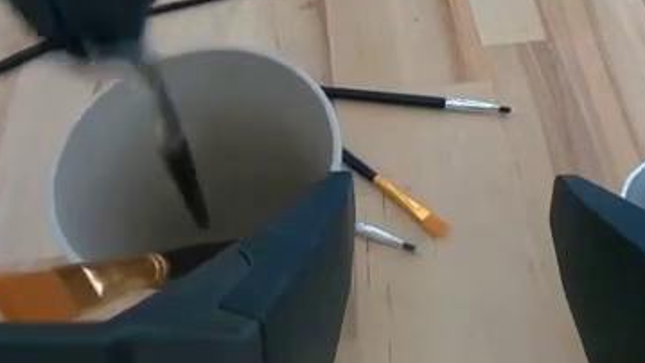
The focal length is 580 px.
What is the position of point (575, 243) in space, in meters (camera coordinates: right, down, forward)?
(0.041, 0.010, 0.090)

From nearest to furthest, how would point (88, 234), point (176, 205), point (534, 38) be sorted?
point (88, 234)
point (176, 205)
point (534, 38)

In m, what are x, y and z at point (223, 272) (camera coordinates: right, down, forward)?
(-0.011, 0.010, 0.071)

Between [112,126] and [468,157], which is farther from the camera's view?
[468,157]

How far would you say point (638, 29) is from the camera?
0.334m

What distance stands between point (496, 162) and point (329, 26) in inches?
5.40

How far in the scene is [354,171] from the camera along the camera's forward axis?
30.9 centimetres

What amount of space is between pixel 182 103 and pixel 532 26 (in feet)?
0.757

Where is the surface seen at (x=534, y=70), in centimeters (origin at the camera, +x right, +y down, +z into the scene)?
(12.6, -6.5, 32.8)

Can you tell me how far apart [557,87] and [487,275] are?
12.4 centimetres

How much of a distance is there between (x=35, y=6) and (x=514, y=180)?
254 millimetres

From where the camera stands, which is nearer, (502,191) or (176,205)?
(176,205)

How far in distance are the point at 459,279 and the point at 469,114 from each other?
0.096 m

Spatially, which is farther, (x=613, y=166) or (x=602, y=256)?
(x=613, y=166)

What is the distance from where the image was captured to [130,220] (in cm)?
22.1

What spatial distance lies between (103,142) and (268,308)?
15.8 cm

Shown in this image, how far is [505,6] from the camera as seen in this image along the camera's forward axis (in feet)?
1.159

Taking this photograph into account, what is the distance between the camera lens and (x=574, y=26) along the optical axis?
34.1cm

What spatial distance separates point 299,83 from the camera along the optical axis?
0.192 meters

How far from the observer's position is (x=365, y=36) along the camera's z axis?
0.353 metres

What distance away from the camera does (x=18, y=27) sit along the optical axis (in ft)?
1.264

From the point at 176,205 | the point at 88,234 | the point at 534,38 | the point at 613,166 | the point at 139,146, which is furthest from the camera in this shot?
the point at 534,38

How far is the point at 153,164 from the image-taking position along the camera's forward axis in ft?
0.741
